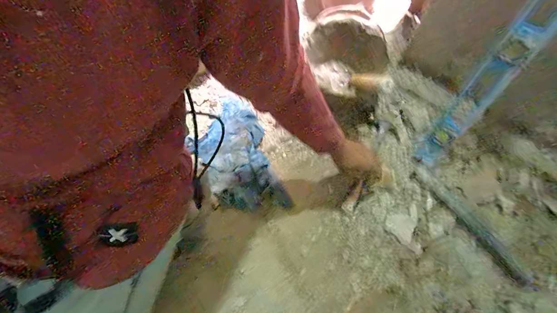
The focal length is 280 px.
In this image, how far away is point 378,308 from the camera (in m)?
0.61

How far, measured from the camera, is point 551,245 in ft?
2.13

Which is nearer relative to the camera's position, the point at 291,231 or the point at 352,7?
the point at 291,231

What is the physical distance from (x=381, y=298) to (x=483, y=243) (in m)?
0.28

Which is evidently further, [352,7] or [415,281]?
[352,7]

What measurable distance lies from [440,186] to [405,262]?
21.5 cm

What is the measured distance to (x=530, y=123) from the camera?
70.6 cm

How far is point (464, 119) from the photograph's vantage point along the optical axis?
78.4cm

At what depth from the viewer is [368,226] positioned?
0.68m

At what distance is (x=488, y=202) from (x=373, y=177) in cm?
29.8

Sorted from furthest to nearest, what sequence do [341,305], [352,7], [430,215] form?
[352,7]
[430,215]
[341,305]

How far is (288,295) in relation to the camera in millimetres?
630

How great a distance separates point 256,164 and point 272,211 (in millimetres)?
124

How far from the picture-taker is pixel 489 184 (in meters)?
0.74

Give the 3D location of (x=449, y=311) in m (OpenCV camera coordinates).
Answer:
(0.381, 0.346, 0.618)

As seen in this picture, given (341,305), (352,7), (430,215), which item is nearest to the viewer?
(341,305)

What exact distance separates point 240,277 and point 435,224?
0.49 m

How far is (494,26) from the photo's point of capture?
23.58 inches

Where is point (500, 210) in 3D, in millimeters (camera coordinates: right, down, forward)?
(560, 136, 698)

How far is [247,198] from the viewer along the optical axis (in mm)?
704

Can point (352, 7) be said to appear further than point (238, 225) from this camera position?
Yes

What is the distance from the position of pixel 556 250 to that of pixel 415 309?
36.4 centimetres

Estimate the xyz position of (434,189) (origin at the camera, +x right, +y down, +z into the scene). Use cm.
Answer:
(39.7, 8.4, 70.5)
